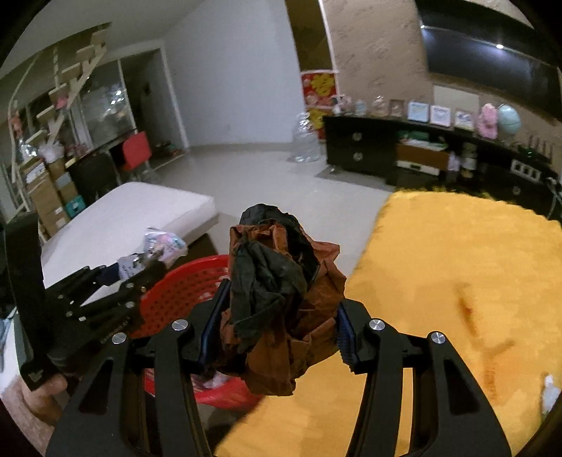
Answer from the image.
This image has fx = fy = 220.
Prompt: what depth is the crumpled brown-black wrapper at column 281, row 281 at
Response: 8.5 centimeters

Prompt: Distance from the crumpled brown-black wrapper at column 281, row 281 to the table at column 457, row 281?
Response: 31.7 centimeters

Prompt: Out of the spot at pixel column 135, row 98 and the table at column 457, row 281, which is closer in?
Response: the table at column 457, row 281

Prompt: Compared with the spot at pixel column 126, row 285, is the spot at pixel column 326, row 78 farther from the camera? Reply YES or NO.
Response: YES

Prompt: What's the range from the camera to the spot at pixel column 252, row 364?
Response: 8.0 centimeters

Prompt: please estimate depth for the spot at pixel column 396, row 139
Response: 109.4 centimeters

